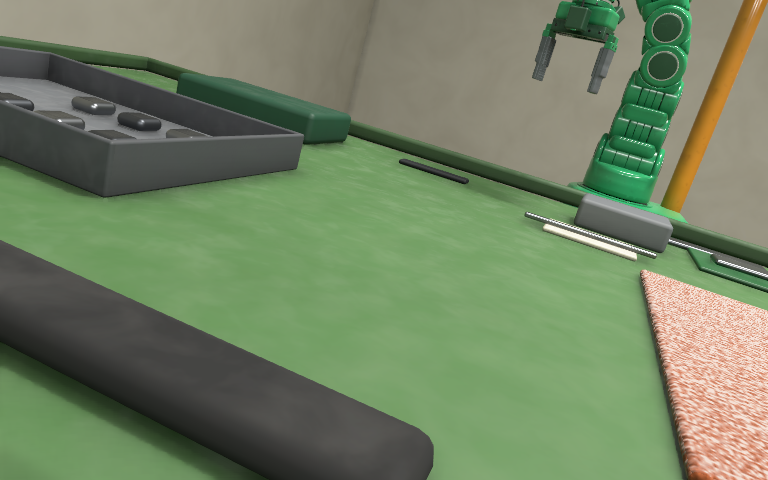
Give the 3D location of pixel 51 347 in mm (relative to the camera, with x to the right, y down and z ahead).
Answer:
(-151, 49, 272)

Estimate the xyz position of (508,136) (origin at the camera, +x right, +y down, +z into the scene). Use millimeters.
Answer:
(924, -768, 4429)

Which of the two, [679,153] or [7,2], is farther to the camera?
[679,153]

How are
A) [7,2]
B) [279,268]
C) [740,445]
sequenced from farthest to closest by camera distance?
[7,2], [279,268], [740,445]

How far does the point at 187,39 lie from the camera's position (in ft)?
9.27

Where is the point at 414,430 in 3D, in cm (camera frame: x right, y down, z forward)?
(1.4, 8.6, 26.9)

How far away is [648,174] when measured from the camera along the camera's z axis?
57.08 inches

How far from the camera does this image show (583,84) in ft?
13.74

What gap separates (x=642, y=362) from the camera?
0.49 metres

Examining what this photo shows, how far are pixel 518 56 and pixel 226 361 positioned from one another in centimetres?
437.8

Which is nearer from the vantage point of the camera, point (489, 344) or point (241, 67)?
point (489, 344)

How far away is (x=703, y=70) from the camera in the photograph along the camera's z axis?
3.92 m

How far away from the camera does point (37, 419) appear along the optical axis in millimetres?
250

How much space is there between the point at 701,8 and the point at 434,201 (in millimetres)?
3846

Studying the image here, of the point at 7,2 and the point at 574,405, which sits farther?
the point at 7,2

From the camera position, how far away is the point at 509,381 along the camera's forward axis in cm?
39.6

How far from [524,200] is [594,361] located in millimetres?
695

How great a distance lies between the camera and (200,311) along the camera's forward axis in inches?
14.83

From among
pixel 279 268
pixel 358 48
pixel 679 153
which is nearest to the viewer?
pixel 279 268

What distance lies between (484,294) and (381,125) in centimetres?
431.0

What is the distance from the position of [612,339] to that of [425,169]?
66.6 cm

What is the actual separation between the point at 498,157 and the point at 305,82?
5.014 feet

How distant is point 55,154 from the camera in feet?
1.77
